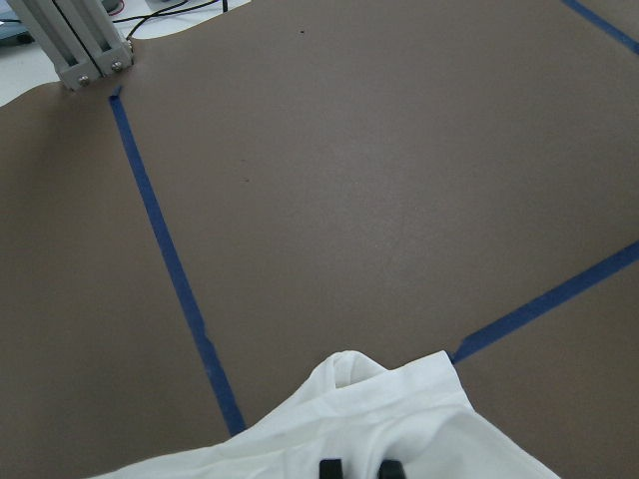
* **camera-to-spot at 132,329 distance:** 0.304 meters
* **depth to the spot at 103,195:** 0.369 meters
* **larger camera distance the spot at 59,218 or the spot at 329,422:** the spot at 59,218
* **the spot at 528,414 z distance from camera:** 0.243 meters
* **the spot at 372,251 observed depth:** 0.307 meters
